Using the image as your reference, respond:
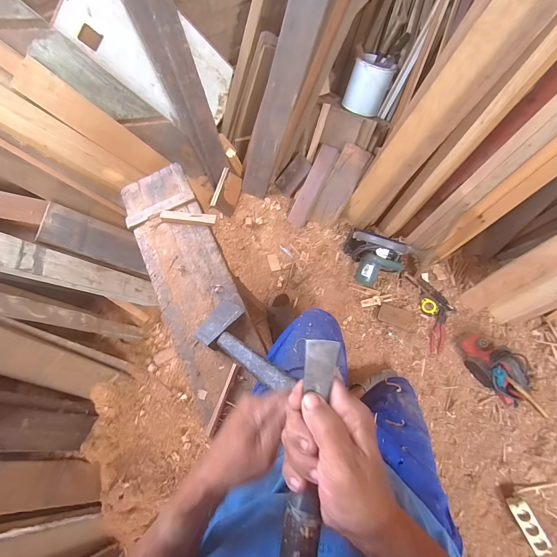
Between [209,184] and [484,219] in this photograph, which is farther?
[209,184]

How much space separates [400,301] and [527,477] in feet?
2.416

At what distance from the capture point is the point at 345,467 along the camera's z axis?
0.218m

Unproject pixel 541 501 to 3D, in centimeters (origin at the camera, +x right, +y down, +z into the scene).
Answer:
(92.2, 78.2, 102.5)

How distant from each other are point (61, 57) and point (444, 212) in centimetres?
145.4

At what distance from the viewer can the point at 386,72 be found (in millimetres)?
1186

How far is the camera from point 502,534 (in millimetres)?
1008

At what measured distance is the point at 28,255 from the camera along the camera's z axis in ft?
2.767

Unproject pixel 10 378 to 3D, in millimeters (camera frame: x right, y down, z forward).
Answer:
(-747, 279, 815)

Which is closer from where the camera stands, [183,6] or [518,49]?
[518,49]

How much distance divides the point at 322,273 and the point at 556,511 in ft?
3.843

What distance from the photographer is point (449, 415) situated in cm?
112.5

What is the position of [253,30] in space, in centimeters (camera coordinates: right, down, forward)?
(-9.8, -97.9, 115.3)

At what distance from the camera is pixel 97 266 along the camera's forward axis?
103.3cm

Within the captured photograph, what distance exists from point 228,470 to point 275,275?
1060mm

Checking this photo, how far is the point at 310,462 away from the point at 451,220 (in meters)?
1.099

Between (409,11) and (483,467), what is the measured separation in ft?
5.792

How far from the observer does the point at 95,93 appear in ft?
3.469

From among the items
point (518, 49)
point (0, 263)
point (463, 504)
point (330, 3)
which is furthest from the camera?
point (463, 504)

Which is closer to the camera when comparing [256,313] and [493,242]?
[256,313]

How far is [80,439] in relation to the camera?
0.898 meters

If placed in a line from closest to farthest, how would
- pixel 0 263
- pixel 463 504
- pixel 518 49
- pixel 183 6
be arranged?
pixel 518 49 < pixel 0 263 < pixel 463 504 < pixel 183 6

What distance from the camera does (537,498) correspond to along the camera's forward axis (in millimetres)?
1028
